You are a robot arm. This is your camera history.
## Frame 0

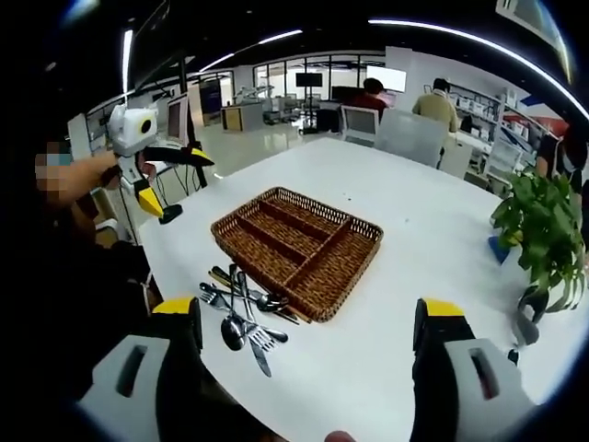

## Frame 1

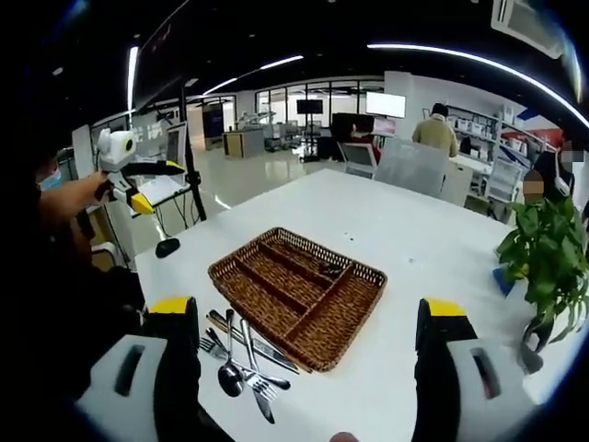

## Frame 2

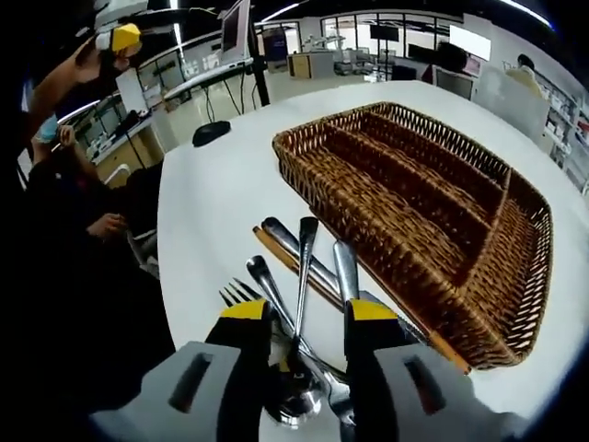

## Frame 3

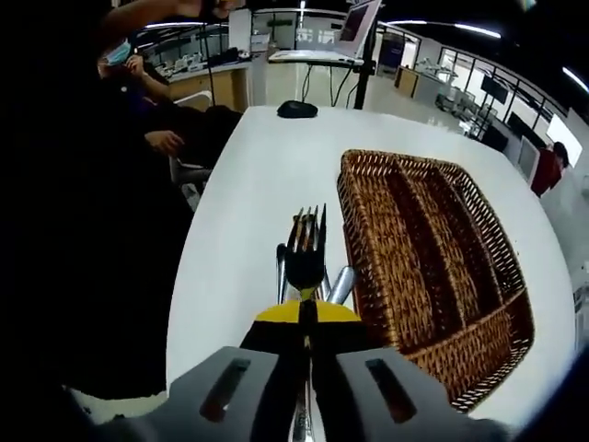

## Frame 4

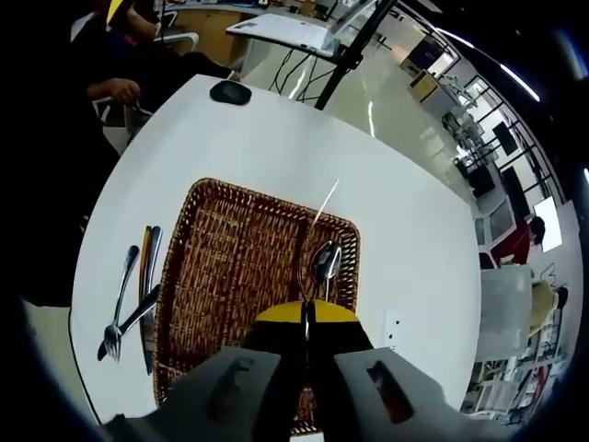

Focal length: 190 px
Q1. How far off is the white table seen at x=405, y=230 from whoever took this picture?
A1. About 42.5 centimetres

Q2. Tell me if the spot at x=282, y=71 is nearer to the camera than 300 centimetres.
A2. Yes

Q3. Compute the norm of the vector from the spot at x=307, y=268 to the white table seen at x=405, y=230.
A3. About 27.5 centimetres

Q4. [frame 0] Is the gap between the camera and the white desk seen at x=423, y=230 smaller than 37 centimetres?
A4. No

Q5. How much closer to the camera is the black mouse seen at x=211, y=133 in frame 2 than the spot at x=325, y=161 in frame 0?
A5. 52.0 centimetres

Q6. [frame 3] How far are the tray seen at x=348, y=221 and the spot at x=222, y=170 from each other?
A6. About 21.9 centimetres

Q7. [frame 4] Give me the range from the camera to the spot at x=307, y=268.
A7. About 29.3 centimetres

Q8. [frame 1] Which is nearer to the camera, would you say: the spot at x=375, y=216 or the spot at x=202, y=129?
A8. The spot at x=375, y=216

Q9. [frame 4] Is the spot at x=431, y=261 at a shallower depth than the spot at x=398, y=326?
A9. No

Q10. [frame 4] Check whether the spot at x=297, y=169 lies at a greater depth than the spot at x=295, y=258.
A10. Yes

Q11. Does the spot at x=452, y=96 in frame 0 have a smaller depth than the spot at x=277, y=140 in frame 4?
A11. No

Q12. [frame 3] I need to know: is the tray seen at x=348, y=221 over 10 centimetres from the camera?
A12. Yes

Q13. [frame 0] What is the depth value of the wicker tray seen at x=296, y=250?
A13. About 40.3 centimetres

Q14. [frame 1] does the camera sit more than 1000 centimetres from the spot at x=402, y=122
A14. No

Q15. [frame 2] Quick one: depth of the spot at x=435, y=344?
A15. About 10.1 centimetres

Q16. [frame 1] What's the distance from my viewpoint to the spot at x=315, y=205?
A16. About 81.5 centimetres

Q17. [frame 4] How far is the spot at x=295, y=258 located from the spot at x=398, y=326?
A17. About 26.7 centimetres

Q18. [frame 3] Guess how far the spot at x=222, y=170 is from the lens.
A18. About 29.8 centimetres

